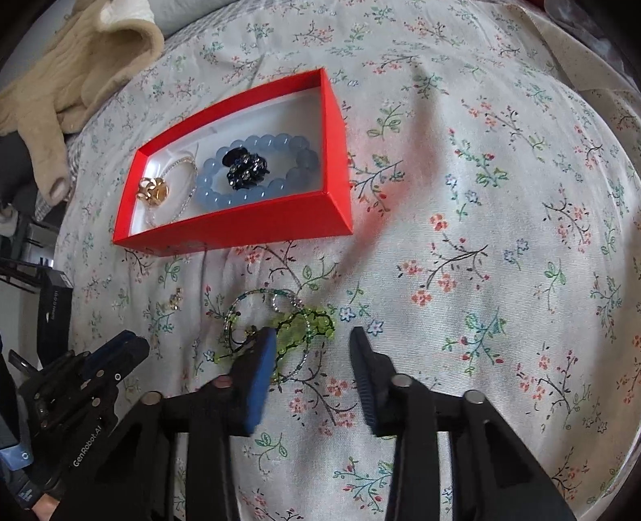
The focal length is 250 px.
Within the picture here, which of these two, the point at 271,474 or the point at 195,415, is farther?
the point at 271,474

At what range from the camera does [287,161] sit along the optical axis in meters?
0.129

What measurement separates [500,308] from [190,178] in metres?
0.229

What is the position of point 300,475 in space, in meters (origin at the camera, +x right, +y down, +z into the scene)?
(-0.012, 0.136, 0.115)

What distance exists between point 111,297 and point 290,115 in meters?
0.267

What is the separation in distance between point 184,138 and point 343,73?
157 millimetres

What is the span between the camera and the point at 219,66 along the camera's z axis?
270 millimetres

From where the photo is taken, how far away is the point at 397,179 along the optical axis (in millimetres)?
154

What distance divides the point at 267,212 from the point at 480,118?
18.3 centimetres

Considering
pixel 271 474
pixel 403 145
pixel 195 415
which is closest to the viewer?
pixel 195 415

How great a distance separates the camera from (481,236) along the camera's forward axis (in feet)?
0.432

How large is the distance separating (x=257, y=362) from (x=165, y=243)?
0.426ft

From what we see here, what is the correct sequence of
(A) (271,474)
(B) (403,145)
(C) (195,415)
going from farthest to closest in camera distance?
(B) (403,145)
(A) (271,474)
(C) (195,415)

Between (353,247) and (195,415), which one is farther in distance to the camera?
(353,247)

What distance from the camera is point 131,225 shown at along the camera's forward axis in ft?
0.544

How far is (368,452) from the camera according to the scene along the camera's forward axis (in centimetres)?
11.2

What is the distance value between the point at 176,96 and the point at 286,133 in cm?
34.6

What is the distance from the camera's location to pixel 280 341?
0.475ft

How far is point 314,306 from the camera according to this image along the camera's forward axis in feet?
0.485

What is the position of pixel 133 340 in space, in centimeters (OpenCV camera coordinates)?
(-14.2, 6.0, 14.3)

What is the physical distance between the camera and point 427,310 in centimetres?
13.0

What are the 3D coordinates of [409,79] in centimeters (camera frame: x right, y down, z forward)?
(8.1, -16.3, 17.0)

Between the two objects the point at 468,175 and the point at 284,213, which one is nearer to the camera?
the point at 284,213
